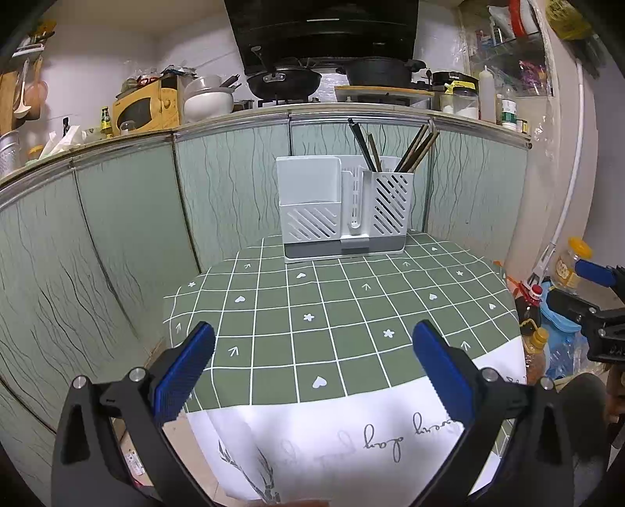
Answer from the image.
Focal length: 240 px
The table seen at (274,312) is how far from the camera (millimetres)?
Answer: Somewhere near 326mm.
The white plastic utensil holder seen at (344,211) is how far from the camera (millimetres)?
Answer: Somewhere near 411mm.
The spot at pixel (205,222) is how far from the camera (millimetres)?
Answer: Somewhere near 867mm.
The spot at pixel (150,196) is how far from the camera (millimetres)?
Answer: Somewhere near 651mm.
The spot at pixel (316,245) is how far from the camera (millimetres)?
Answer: Somewhere near 430mm.
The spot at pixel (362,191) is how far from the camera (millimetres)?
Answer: Somewhere near 392mm.
